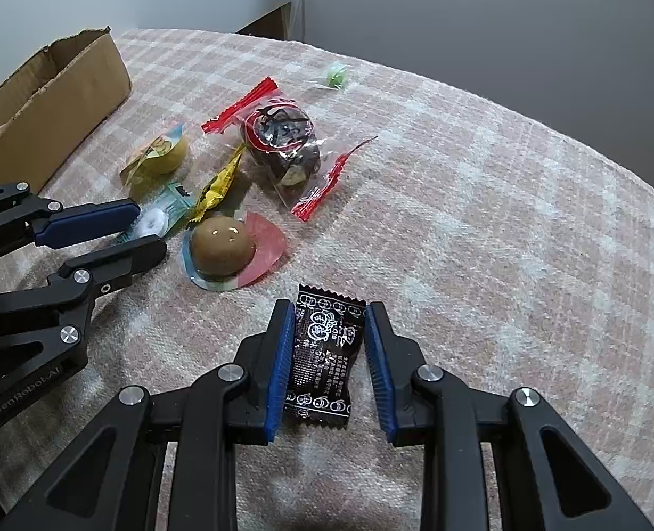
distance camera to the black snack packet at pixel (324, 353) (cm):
11.8
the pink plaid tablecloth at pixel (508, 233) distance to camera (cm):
14.4
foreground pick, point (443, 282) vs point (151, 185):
point (443, 282)
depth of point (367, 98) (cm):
19.1
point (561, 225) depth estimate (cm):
14.3
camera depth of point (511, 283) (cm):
13.3
